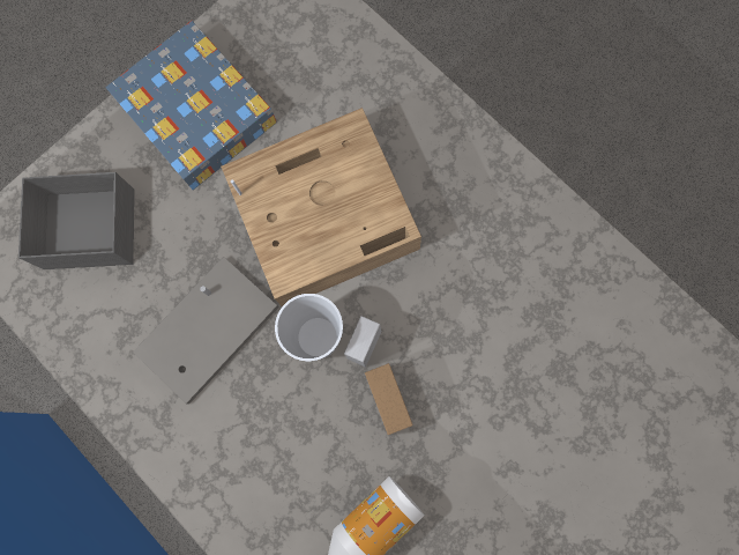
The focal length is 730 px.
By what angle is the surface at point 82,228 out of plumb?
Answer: 90°
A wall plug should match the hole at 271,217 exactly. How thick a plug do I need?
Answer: 14 millimetres
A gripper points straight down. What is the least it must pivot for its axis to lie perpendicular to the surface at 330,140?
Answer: 0°
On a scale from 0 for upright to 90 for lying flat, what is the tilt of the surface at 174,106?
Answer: 90°
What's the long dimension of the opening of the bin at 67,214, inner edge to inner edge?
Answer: 121 millimetres
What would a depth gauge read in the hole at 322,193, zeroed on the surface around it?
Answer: 5 millimetres
